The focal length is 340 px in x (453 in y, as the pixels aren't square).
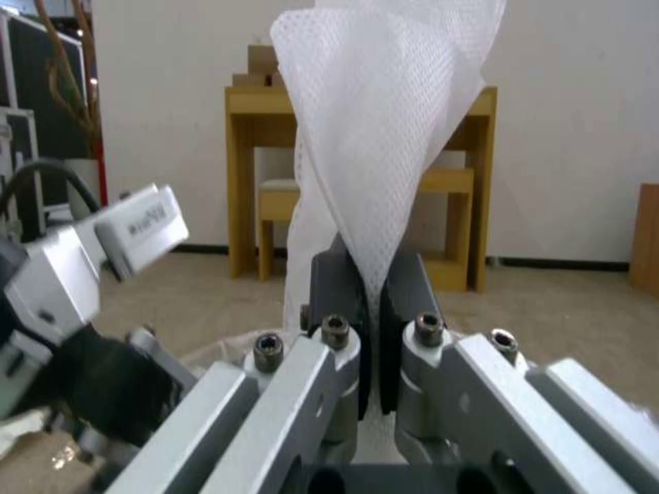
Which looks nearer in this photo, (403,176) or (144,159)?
(403,176)

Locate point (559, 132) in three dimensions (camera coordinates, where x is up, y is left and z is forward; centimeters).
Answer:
(53.4, -142.3, 204.7)

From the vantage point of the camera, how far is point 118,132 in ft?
7.233

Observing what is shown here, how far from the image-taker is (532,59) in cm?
201.5

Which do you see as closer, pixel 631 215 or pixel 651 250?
pixel 651 250

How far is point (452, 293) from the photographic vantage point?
174.9 cm

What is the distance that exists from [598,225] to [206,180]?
98.58 inches

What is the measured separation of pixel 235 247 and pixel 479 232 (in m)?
1.308

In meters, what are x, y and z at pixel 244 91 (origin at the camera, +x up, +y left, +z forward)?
(0.566, 0.411, 1.614)

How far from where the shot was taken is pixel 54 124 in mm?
2559

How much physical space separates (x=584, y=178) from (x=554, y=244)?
34.7 centimetres

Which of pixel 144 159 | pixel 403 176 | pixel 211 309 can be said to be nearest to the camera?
pixel 403 176

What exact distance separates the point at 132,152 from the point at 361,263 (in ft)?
8.261

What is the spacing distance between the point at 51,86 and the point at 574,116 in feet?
11.806

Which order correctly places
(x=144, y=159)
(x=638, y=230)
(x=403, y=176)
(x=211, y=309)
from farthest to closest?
(x=144, y=159) > (x=638, y=230) > (x=211, y=309) > (x=403, y=176)

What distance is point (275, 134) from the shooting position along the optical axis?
1.889 meters

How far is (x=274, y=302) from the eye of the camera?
1631mm

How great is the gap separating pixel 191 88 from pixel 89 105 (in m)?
0.959

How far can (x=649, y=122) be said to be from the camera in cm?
199.0

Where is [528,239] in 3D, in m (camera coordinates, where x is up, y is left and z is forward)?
(0.039, -1.283, 2.137)

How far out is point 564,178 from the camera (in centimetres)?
207.4

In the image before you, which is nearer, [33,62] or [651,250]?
[651,250]

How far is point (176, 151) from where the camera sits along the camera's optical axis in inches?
85.51
